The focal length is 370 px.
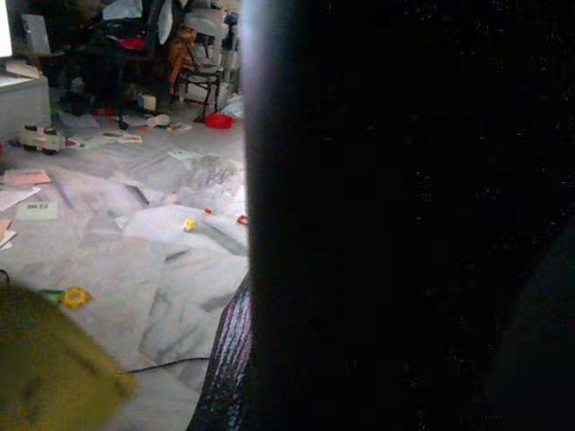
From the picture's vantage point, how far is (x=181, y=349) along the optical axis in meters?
1.028

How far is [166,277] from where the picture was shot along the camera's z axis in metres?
1.254

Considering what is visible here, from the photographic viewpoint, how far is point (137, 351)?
0.993 metres

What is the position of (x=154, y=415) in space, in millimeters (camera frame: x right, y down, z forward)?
(-315, 478, 868)

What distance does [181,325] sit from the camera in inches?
43.18

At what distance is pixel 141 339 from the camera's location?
1.025 metres

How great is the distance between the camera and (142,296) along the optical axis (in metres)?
1.159

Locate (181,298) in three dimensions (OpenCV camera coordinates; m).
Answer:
(-0.342, 0.277, 1.188)

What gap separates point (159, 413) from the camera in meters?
0.872

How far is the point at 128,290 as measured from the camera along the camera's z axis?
1169mm

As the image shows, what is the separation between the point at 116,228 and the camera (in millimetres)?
1427

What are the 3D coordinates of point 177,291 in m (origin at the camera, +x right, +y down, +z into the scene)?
(-0.363, 0.259, 1.212)
